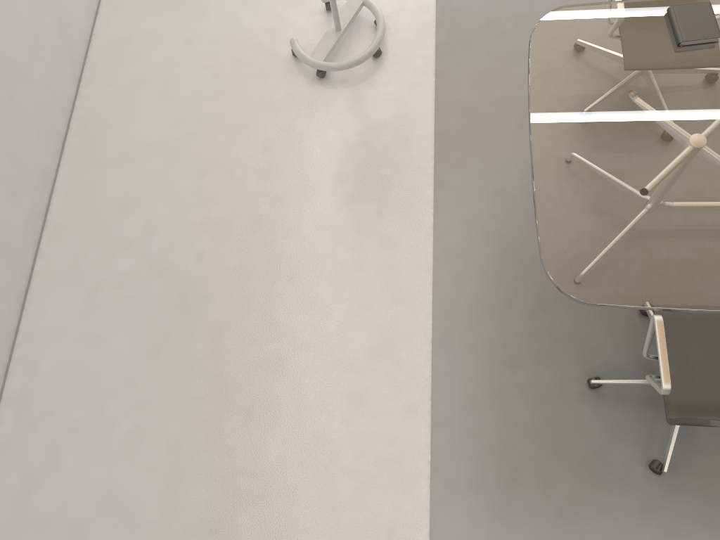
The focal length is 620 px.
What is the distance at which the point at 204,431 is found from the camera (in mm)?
2885

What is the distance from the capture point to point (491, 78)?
3385mm

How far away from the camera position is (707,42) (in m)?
2.48

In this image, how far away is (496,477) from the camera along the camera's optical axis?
267cm

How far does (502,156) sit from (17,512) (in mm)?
2875

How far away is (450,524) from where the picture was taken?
8.61 feet

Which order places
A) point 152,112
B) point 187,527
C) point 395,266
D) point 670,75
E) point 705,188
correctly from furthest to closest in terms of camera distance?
point 152,112, point 395,266, point 187,527, point 670,75, point 705,188

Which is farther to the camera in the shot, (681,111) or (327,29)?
(327,29)

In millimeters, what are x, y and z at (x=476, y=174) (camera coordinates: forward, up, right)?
(3190, 487, 595)

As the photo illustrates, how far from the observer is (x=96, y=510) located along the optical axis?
9.23ft

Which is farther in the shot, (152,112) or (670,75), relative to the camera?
(152,112)

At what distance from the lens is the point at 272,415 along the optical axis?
9.43ft

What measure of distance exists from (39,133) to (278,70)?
1338 mm

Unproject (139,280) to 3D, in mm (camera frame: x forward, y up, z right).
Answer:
(3199, -52, -1131)

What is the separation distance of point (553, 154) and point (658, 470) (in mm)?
1369

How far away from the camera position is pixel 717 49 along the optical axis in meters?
2.46

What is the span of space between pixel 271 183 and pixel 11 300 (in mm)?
1431

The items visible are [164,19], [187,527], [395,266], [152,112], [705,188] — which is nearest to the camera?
[705,188]

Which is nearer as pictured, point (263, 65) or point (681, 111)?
point (681, 111)

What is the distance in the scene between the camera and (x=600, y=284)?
2.18 m

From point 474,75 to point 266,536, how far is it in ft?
8.33

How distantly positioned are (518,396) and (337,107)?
180cm

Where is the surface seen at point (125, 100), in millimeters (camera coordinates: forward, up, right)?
(3616, 981, -1360)
